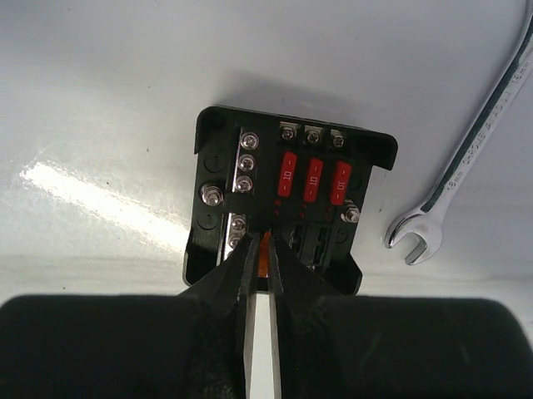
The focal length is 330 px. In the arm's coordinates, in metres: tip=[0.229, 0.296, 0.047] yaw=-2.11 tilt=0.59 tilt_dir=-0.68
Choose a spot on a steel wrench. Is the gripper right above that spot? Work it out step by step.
Steel wrench: at (422, 220)
Spot straight below the gripper: (253, 215)
Error right in the picture ≈ 0.098 m
Error up in the picture ≈ -0.006 m
Picture right, in the arm's axes = (cos(yaw), sin(yaw)) = (cos(-2.11), sin(-2.11)) = (-0.513, -0.858)
Picture up, in the arm's axes = (-sin(yaw), cos(yaw)) = (0.858, -0.513)
Move = error right · picture right + error up · picture up = 0.098 · (-0.513, -0.858) + (-0.006) · (0.858, -0.513) = (-0.055, -0.081) m
Goal = tip + move = (0.229, 0.296) + (-0.055, -0.081) = (0.174, 0.215) m
Length of the move = √((-0.055)² + (-0.081)²) = 0.098 m
Lined up (within 0.02 m)? 0.098 ≥ 0.02, so no
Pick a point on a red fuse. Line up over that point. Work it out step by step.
Red fuse: at (343, 169)
Spot straight below the gripper: (253, 215)
Error right in the picture ≈ 0.040 m
Error up in the picture ≈ 0.031 m
Picture right, in the arm's axes = (cos(yaw), sin(yaw)) = (cos(-2.11), sin(-2.11)) = (-0.513, -0.858)
Picture up, in the arm's axes = (-sin(yaw), cos(yaw)) = (0.858, -0.513)
Move = error right · picture right + error up · picture up = 0.040 · (-0.513, -0.858) + 0.031 · (0.858, -0.513) = (0.006, -0.050) m
Goal = tip + move = (0.229, 0.296) + (0.006, -0.050) = (0.235, 0.246) m
Length of the move = √(0.006² + (-0.050)²) = 0.050 m
Lined up before moving (within 0.02 m)? 0.050 ≥ 0.02, so no
